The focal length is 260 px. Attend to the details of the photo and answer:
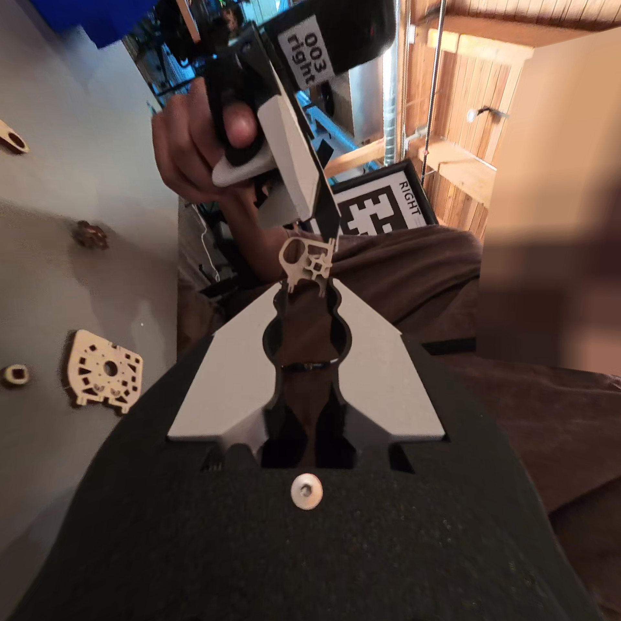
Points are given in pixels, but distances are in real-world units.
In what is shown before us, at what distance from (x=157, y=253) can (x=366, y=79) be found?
4632 millimetres

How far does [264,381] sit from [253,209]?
25.1 centimetres

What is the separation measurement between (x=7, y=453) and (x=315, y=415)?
241 mm

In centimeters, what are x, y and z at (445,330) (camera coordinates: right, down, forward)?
(16.8, 2.5, 32.3)

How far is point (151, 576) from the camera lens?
0.040 m

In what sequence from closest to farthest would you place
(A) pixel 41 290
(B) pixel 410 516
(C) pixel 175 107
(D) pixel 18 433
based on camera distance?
(B) pixel 410 516 < (D) pixel 18 433 < (A) pixel 41 290 < (C) pixel 175 107

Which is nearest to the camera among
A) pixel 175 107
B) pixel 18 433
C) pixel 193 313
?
pixel 18 433

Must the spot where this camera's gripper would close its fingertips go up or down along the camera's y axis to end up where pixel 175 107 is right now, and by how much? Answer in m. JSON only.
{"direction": "up", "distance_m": 0.124}

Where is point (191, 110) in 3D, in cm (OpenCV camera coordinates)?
(-8.0, -13.4, 17.4)

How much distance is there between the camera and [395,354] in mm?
87

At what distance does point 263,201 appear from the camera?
207 millimetres

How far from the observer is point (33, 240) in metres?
0.138

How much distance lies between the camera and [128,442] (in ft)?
0.202

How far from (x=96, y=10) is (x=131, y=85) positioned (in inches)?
6.77

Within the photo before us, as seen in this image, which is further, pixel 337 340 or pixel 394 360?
pixel 337 340

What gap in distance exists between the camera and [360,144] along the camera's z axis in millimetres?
4264

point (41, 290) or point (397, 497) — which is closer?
point (397, 497)

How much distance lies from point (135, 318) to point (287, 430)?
179mm

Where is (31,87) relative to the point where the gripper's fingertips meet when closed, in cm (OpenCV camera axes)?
(-19.3, -14.0, 2.7)

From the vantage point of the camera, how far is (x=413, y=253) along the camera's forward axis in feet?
1.238

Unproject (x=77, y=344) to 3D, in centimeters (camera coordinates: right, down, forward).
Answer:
(-12.0, 1.7, 13.4)

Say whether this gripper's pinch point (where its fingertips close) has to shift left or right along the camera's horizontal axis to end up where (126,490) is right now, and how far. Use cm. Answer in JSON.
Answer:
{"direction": "left", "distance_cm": 3.7}

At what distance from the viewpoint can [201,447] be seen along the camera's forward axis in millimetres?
61

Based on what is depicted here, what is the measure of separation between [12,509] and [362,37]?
30.6cm

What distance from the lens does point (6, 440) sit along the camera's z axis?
97 millimetres

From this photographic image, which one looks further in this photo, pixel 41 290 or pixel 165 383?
pixel 41 290

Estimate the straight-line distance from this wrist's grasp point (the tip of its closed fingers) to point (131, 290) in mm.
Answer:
144
